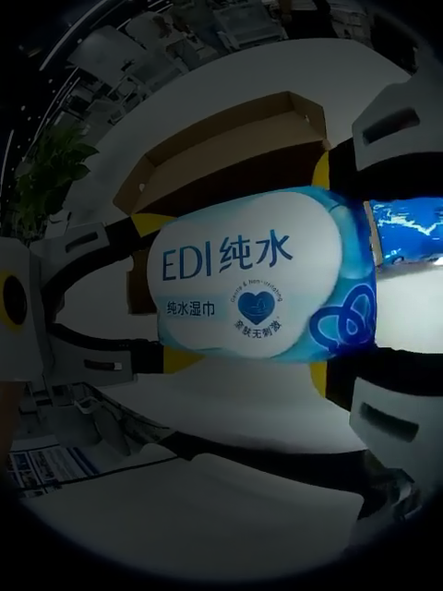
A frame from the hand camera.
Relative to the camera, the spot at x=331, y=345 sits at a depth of 70mm.
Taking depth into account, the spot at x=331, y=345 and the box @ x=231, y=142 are 277mm apart.
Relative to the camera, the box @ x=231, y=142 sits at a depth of 228mm.
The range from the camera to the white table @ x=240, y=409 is 255mm.
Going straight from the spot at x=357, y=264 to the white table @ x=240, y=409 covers 280mm.
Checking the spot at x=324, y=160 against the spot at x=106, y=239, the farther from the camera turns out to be the spot at x=106, y=239.
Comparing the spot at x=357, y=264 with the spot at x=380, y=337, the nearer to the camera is the spot at x=357, y=264.
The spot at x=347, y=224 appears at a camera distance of 69mm.
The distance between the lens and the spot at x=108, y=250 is 115mm.
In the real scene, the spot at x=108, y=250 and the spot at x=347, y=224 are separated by 140mm, point to point.
